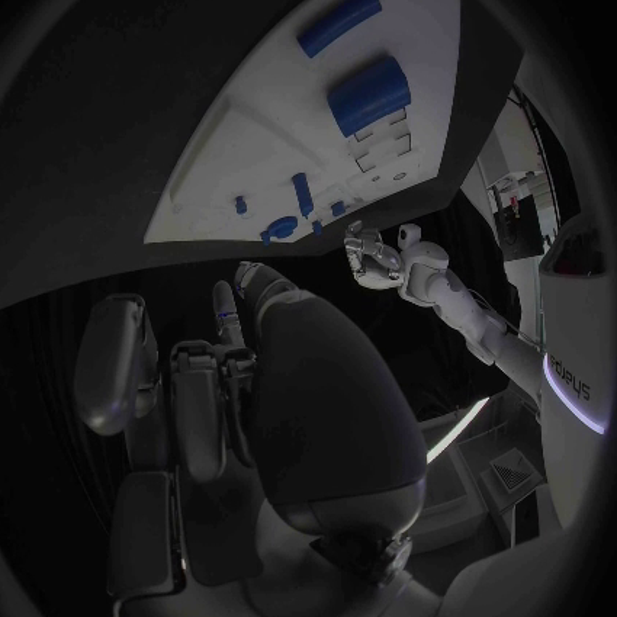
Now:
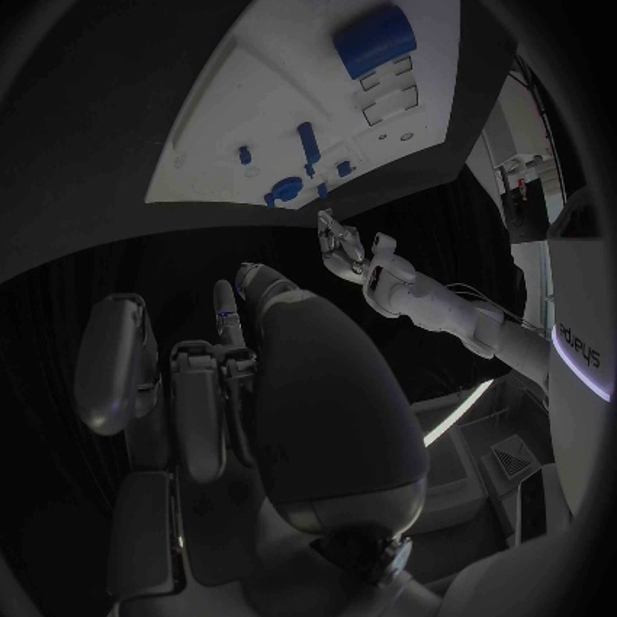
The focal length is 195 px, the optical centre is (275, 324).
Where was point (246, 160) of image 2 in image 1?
[242, 209]
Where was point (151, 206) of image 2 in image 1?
[150, 246]
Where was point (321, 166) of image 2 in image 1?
[315, 206]
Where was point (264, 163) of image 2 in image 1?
[260, 208]
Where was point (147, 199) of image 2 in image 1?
[145, 240]
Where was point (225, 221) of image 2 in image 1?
[222, 256]
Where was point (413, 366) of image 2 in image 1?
[408, 389]
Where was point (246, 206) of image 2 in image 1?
[242, 243]
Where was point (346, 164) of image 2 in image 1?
[339, 204]
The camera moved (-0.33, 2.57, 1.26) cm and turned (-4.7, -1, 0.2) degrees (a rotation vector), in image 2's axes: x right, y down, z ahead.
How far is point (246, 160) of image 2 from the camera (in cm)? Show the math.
Same point in image 1: (242, 209)
Lens distortion: too large to triangulate
Depth by eye ≈ 19.1 cm
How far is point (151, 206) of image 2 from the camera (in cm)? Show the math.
Same point in image 1: (150, 246)
Lens distortion: too large to triangulate
Depth by eye ≈ 24.8 cm
